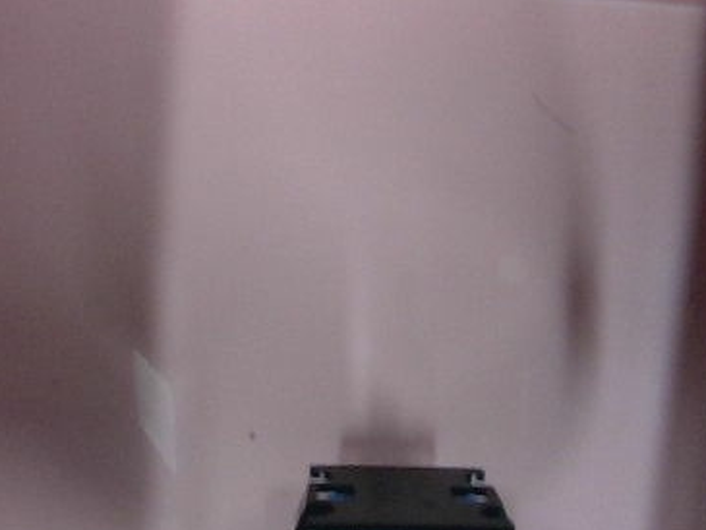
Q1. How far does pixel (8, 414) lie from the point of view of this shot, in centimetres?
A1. 16.8 cm.

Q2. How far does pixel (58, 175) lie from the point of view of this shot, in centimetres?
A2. 16.3 cm.

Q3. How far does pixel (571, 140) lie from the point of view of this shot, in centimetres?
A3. 16.8 cm.

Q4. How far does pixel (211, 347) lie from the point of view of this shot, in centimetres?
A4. 17.0 cm.

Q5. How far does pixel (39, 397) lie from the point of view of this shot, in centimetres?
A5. 16.8 cm.

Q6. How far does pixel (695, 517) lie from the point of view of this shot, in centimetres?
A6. 18.0 cm.

